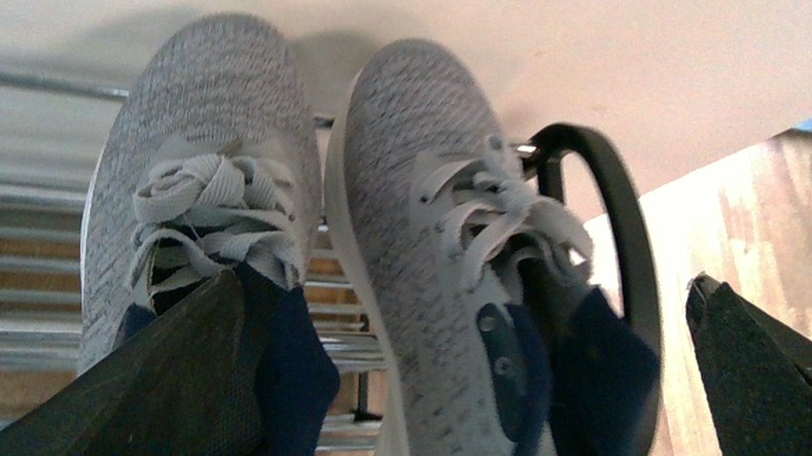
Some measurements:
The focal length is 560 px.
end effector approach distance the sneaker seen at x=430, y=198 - 97 mm
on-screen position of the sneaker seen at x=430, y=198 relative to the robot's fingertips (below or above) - above
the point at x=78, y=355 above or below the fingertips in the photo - below
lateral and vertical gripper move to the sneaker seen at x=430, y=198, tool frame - left: 2 mm; down: 42 mm
